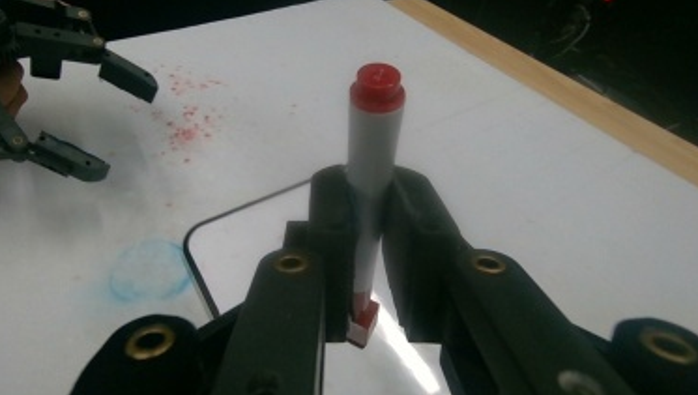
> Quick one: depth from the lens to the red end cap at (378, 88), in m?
Maybe 0.078 metres.
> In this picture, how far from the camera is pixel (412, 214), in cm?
8.2 centimetres, roughly.
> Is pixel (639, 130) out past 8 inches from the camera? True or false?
True.
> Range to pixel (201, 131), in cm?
It's roughly 32.9 centimetres from the lens.
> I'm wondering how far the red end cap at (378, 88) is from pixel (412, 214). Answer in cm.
Somewhere around 2.5 centimetres.
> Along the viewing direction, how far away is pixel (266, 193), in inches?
Approximately 11.4 inches.
